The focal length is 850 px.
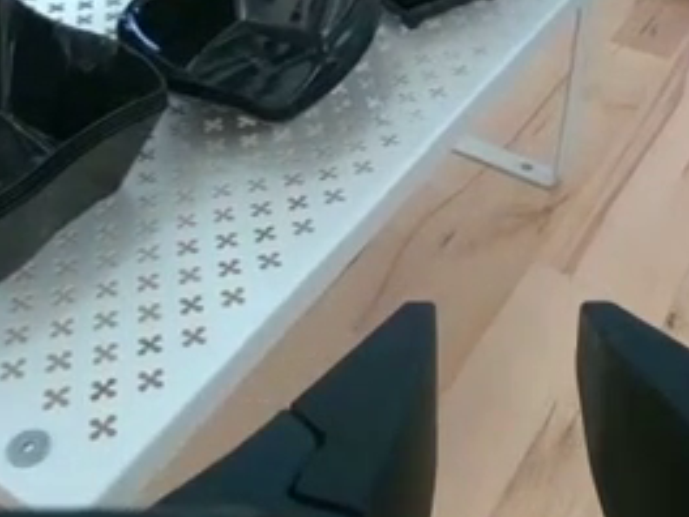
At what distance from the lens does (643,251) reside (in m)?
0.426

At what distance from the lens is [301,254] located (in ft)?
0.813

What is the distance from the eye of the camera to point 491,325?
1.311ft

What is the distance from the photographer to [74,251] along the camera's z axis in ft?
0.830

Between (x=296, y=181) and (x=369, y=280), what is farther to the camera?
(x=369, y=280)

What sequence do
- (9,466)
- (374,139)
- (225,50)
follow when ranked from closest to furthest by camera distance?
(9,466)
(374,139)
(225,50)

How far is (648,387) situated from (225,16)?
0.269m

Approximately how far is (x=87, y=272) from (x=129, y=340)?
2.9cm

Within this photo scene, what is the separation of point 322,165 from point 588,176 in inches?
9.55

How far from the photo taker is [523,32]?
0.323m

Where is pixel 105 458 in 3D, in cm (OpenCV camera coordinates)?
(-5.5, 4.6, 20.7)

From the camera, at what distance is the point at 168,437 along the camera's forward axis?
21.4cm

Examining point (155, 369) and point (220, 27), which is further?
point (220, 27)

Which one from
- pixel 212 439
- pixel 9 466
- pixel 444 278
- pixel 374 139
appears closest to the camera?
pixel 9 466

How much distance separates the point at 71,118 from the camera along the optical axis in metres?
0.272

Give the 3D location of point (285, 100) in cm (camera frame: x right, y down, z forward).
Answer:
(-1.7, -4.8, 25.4)

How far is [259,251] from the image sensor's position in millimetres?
249

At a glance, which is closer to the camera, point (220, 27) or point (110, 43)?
point (110, 43)

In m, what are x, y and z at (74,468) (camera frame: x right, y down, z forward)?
(-0.061, 0.048, 0.205)

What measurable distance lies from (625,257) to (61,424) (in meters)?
0.301

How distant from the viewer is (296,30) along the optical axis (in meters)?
0.311

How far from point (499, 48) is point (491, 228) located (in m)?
0.144
